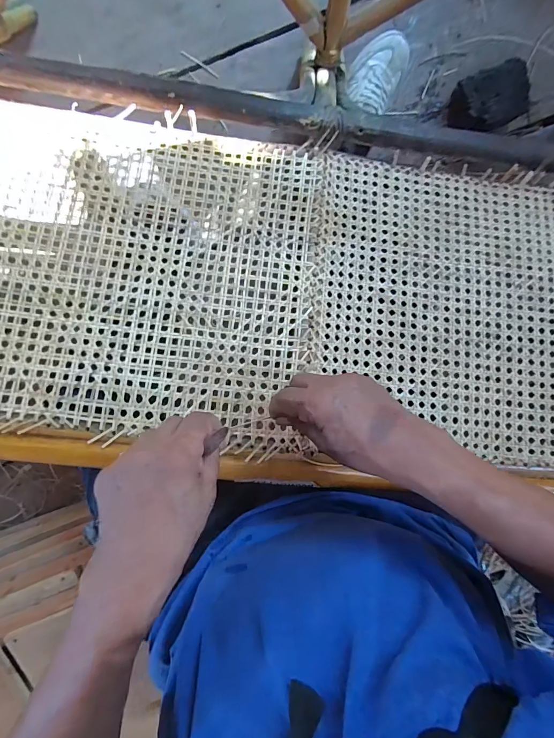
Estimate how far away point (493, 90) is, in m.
0.624
